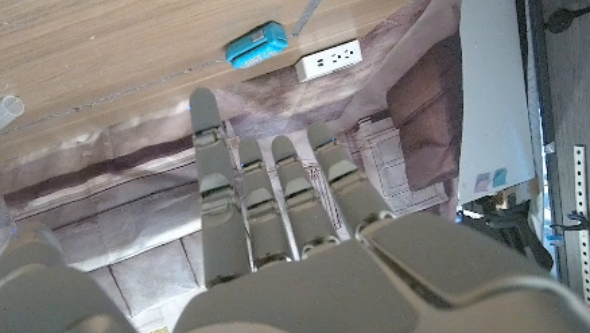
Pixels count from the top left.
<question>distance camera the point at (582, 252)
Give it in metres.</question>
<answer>Around 1.64 m.</answer>
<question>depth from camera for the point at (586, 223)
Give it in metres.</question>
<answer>Around 1.59 m.</answer>
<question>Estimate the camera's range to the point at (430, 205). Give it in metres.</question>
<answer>Around 0.89 m.</answer>
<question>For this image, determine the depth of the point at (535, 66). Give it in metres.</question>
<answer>Around 1.69 m.</answer>
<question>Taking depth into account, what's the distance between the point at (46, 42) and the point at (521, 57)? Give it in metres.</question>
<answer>Around 2.02 m.</answer>
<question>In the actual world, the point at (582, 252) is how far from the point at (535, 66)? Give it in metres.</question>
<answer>Around 0.84 m.</answer>
